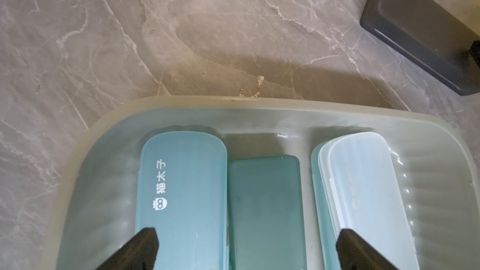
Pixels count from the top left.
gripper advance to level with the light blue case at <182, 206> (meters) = 0.055
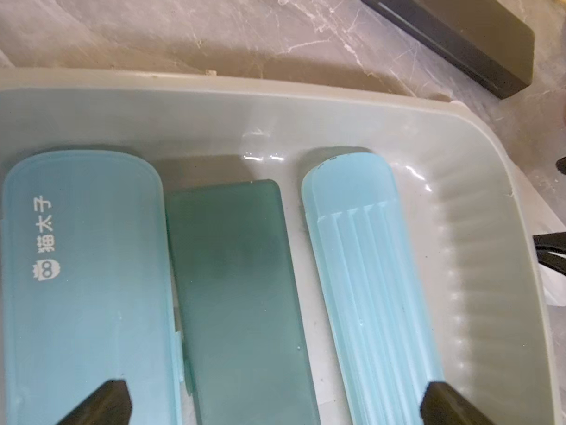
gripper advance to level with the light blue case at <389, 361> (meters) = 0.088
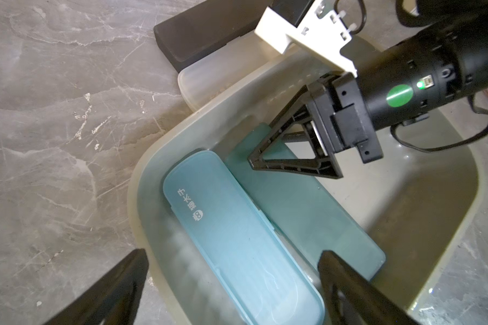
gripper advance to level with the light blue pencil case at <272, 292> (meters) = 0.044
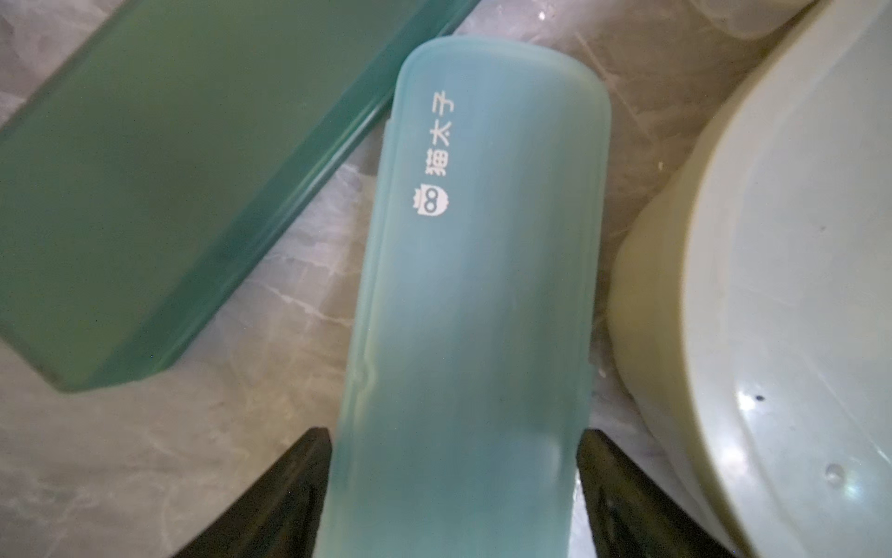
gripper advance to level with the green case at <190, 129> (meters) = 0.039
